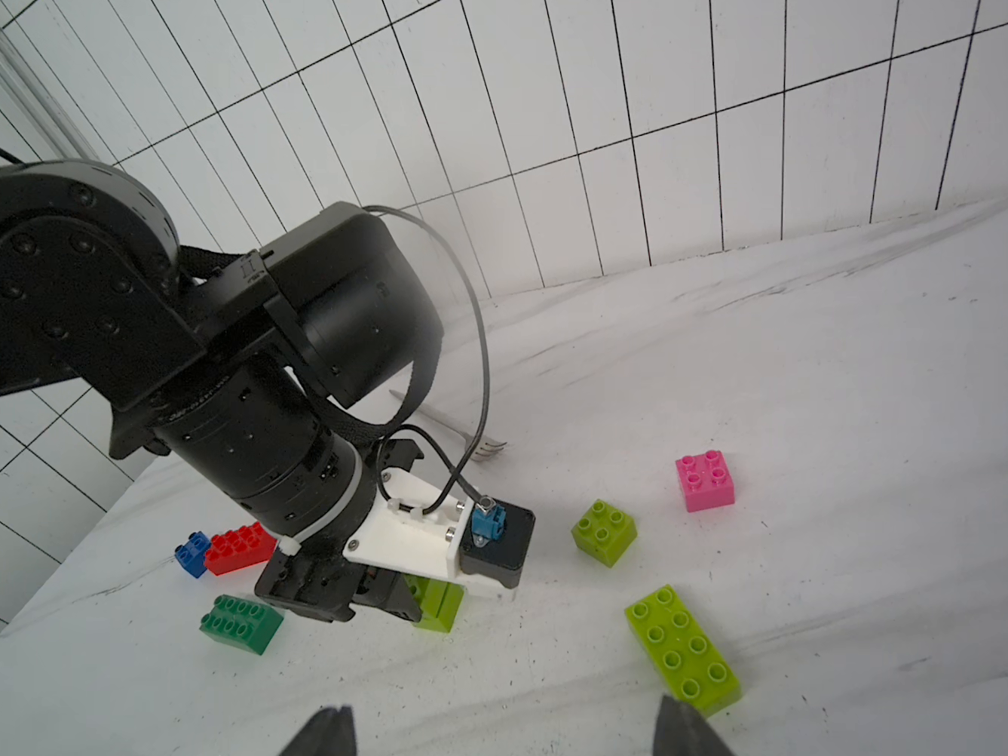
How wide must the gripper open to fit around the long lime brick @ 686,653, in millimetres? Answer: 33 mm
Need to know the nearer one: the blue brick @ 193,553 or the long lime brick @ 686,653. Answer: the long lime brick
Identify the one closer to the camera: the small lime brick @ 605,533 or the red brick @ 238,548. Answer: the small lime brick
